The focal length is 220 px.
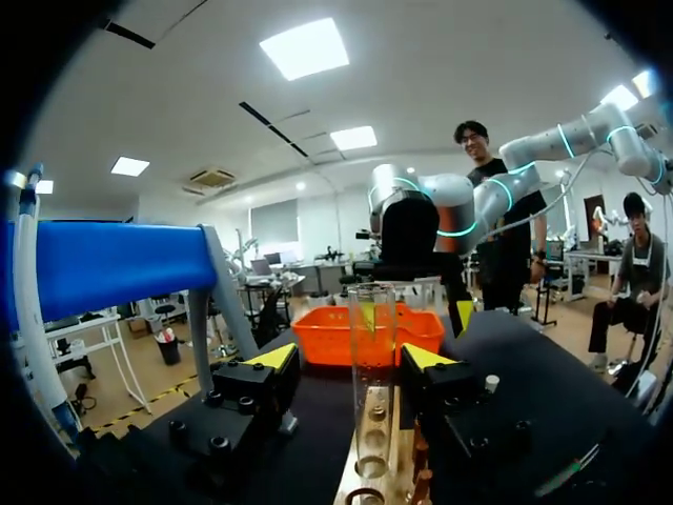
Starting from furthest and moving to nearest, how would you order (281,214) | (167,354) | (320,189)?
(281,214) > (320,189) > (167,354)

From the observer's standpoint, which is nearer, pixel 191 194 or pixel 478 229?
pixel 478 229

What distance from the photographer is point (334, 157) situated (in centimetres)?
352.7

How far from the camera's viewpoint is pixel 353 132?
2.66 m

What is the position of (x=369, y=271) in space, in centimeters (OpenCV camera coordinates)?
(2.6, 1.0, 26.3)

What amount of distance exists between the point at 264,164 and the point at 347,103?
1.96 m

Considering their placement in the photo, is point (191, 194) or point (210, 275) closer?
point (210, 275)

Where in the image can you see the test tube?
(372, 326)

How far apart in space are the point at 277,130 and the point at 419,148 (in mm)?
2345

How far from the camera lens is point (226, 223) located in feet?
17.02

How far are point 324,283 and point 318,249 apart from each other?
1.47 meters

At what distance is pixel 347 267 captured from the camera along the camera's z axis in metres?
4.21

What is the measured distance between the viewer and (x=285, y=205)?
5553 mm

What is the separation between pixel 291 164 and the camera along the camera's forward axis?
359.4 cm

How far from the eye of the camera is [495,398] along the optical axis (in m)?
0.23

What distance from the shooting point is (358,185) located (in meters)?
5.01

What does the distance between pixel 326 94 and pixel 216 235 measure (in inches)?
93.04

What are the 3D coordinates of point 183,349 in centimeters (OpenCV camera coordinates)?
(-200.2, 105.4, 204.0)
